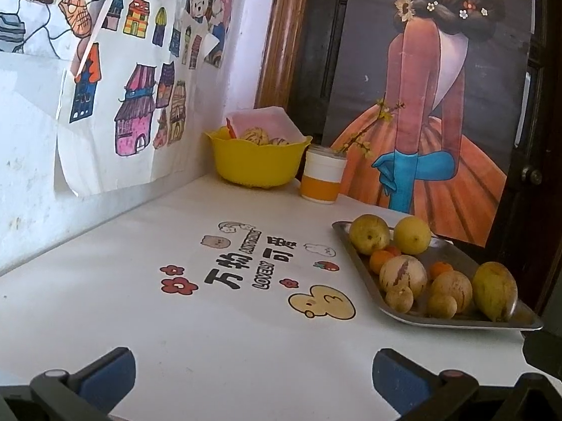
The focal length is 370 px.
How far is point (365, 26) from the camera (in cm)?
88.2
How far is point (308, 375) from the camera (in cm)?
22.6
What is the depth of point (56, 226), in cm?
32.7
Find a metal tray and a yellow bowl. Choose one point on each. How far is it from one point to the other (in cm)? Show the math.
Metal tray: pixel (525, 319), depth ≈ 31.8 cm
Yellow bowl: pixel (246, 163), depth ≈ 67.8 cm
Difference in the image plane ≈ 39.0 cm
Depth difference = 67.8 - 31.8 = 36.0 cm
Total distance = √(difference in the image plane² + depth difference²) = √(39.0² + 36.0²) = 53.1 cm
